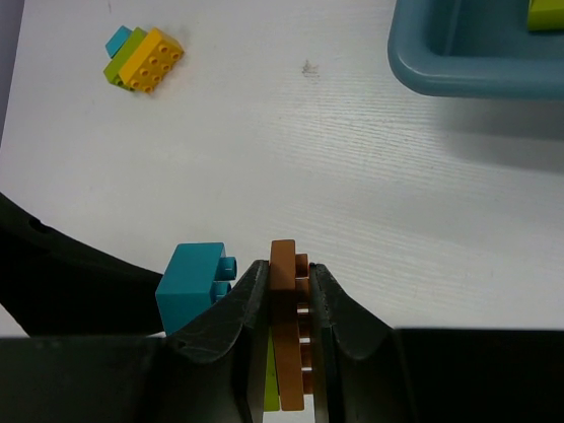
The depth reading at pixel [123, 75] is 41 centimetres.
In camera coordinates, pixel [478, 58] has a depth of 20 centimetres.
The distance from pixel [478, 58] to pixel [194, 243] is 16 centimetres.
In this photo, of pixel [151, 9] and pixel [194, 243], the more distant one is pixel [151, 9].
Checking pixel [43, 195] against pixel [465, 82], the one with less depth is pixel [465, 82].
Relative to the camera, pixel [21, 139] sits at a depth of 56 centimetres.
